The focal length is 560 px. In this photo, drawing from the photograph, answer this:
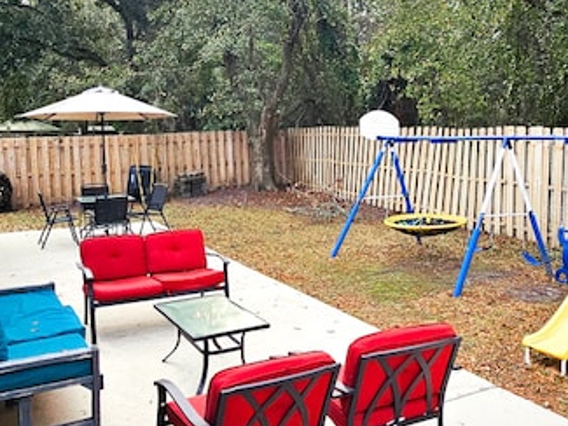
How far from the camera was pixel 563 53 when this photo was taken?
878 centimetres

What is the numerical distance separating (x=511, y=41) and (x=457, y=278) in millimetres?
5357

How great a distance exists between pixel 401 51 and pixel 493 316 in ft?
24.9

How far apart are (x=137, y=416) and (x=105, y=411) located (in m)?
0.22

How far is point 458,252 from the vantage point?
7.73 meters

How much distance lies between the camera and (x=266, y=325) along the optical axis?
381 centimetres

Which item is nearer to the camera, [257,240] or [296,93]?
[257,240]

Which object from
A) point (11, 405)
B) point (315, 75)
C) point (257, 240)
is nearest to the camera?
point (11, 405)

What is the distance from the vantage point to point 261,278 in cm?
667

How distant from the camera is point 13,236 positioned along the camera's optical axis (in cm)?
956

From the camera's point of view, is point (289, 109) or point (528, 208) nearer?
point (528, 208)

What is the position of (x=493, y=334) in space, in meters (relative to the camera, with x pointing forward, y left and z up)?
(4.80, -1.80, -1.02)

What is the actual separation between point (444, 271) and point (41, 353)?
15.9ft

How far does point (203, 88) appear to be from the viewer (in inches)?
596

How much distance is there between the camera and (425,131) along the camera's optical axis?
398 inches

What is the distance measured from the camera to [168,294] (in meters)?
4.91

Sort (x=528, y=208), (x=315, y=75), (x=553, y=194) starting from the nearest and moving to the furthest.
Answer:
(x=528, y=208)
(x=553, y=194)
(x=315, y=75)

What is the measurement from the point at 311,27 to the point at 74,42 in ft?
24.3

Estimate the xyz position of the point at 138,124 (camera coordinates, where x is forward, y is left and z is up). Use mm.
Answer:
(17897, 4633, 2881)

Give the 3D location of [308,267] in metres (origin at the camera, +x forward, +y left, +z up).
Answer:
(7.21, -0.33, -0.68)

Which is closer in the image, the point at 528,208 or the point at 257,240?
the point at 528,208

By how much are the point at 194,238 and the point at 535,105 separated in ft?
23.9

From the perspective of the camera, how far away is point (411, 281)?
6435mm
